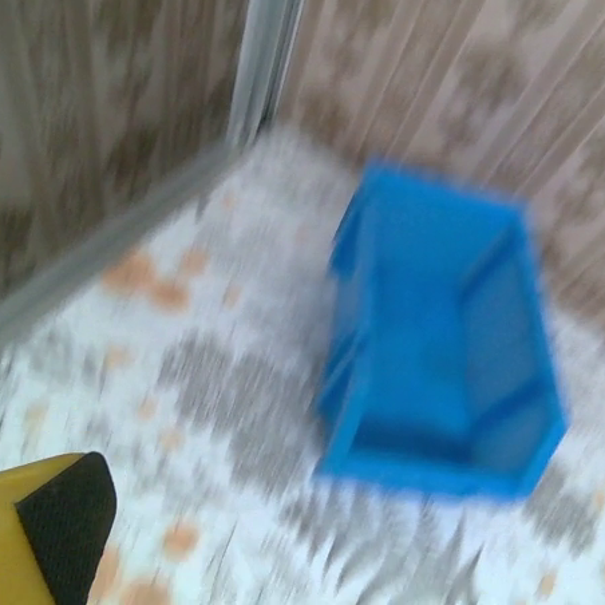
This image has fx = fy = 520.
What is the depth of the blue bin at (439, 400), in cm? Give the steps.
Real size: about 24.3 cm
Edges: (434, 493), (463, 192)
Size in the image = sqrt((463 - 434)^2 + (493 - 192)^2) = 302 px
Depth = focal length * real size / size in the image = 520 * 24.3 / 302 = 41.8 cm
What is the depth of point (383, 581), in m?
0.360
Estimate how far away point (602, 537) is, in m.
0.432
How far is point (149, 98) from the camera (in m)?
0.456
